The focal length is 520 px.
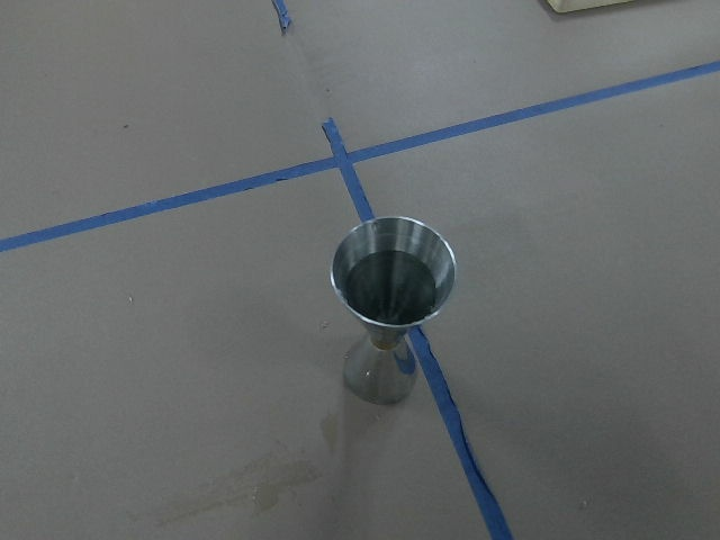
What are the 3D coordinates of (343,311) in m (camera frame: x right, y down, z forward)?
(-0.010, 0.023, 0.317)

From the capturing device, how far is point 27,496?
0.27 metres

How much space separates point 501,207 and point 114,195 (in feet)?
0.87

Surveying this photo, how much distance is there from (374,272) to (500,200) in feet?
0.55

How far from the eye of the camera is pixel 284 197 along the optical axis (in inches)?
14.14

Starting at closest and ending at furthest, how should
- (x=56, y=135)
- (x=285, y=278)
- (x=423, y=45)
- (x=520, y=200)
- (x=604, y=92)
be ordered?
1. (x=285, y=278)
2. (x=520, y=200)
3. (x=56, y=135)
4. (x=604, y=92)
5. (x=423, y=45)

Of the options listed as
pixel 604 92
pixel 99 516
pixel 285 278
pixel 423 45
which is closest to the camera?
pixel 99 516

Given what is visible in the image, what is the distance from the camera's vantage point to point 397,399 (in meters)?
0.29

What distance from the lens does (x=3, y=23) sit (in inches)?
17.62

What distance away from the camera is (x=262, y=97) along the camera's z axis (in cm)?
40.6

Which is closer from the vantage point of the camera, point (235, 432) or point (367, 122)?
point (235, 432)

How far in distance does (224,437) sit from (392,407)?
92 mm

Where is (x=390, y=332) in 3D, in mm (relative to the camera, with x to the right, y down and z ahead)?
(12, 23, 204)

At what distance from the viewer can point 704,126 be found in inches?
15.56

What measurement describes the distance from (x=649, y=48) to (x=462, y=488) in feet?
1.29

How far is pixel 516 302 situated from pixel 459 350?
5.0 centimetres

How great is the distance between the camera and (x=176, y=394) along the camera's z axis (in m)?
0.29

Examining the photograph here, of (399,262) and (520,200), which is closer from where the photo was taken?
(399,262)

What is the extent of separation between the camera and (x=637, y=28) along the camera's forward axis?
45.1cm

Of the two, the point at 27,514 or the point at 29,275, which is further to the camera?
the point at 29,275

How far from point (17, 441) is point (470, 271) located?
0.903 ft

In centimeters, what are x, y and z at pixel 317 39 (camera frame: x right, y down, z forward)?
(-3.6, -19.6, 44.0)

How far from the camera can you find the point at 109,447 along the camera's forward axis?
278mm
